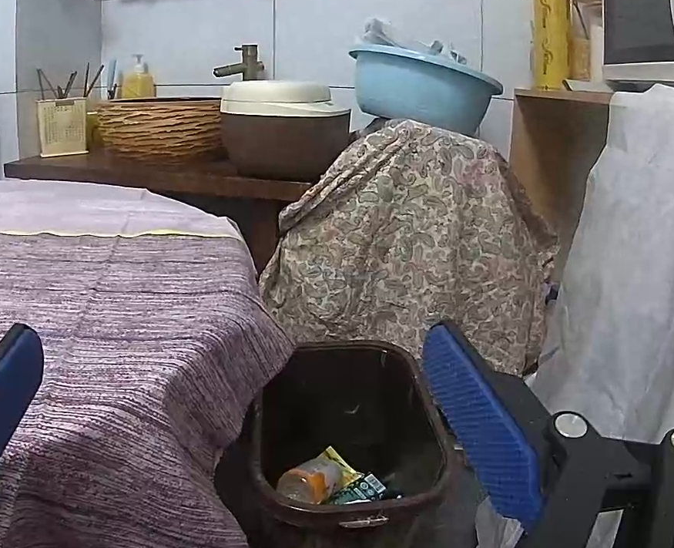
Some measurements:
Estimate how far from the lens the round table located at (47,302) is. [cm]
36.6 cm
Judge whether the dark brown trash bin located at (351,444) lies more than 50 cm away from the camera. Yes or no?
Yes
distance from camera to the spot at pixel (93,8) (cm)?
116.7 cm
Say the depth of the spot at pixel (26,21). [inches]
35.7 in
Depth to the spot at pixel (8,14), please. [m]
0.863 m
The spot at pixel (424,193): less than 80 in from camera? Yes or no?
Yes
